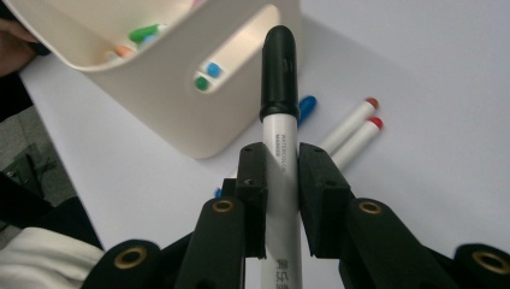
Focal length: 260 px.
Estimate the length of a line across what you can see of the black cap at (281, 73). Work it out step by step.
Real size: about 1.5 cm
Endpoints: (262, 73), (296, 73)
Apparent size = 296 - 262 = 34 px
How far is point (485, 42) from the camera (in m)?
0.258
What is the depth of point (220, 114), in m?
0.219
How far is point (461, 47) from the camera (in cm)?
26.1
